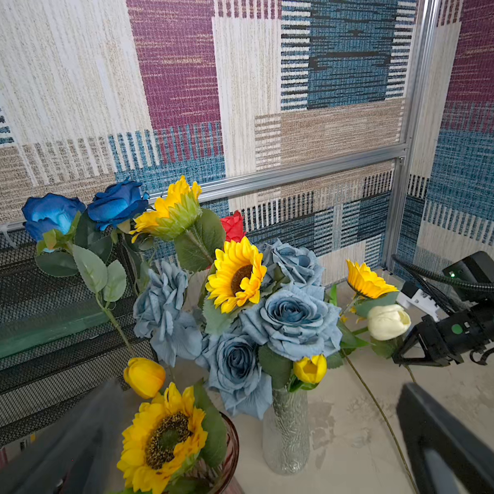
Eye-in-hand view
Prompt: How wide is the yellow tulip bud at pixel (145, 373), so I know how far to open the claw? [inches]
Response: 1.7

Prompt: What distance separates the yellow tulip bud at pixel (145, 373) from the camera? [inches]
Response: 11.7

